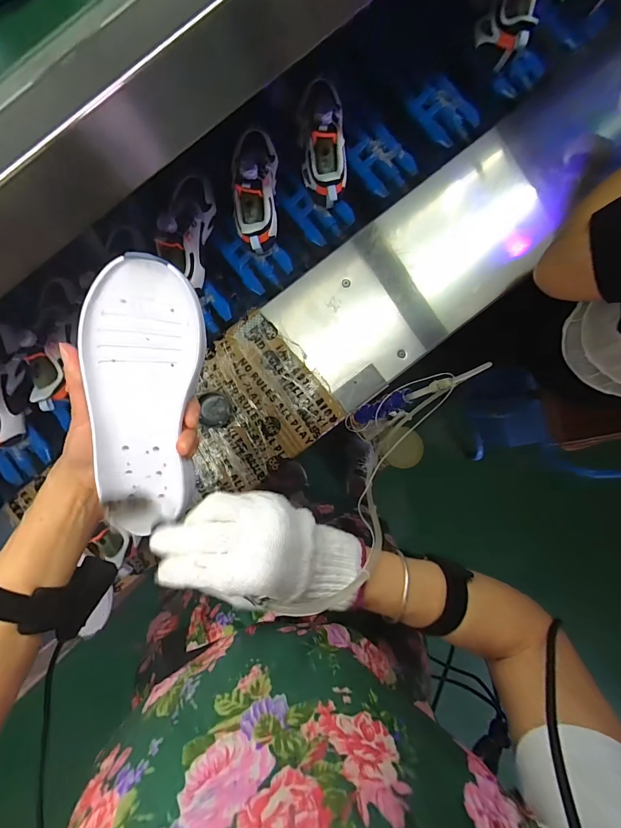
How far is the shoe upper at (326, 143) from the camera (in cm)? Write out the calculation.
Edges: (318, 78), (326, 209)
Real size ≈ 21.6 cm
Apparent size = sqrt((326 - 318)^2 + (209 - 78)^2) = 131 px
Focal length ≈ 360 px
Depth = focal length * real size / apparent size = 360 * 21.6 / 131 = 59.4 cm
